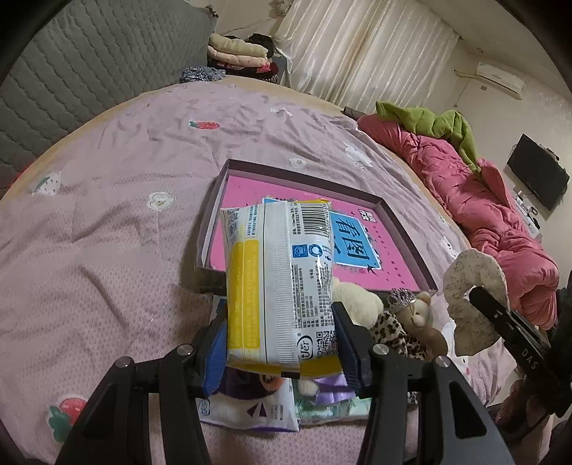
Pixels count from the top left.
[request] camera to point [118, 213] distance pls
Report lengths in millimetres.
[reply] Roughly 203 mm.
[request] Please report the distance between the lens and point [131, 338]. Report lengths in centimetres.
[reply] Point [131, 338] sits about 13.4 cm away.
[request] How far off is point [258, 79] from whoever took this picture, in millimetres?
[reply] Looks like 1391 mm.
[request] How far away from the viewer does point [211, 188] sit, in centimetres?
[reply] Depth: 30.0 cm.
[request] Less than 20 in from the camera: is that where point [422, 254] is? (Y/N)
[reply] Y.
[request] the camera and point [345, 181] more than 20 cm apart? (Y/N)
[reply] Y.
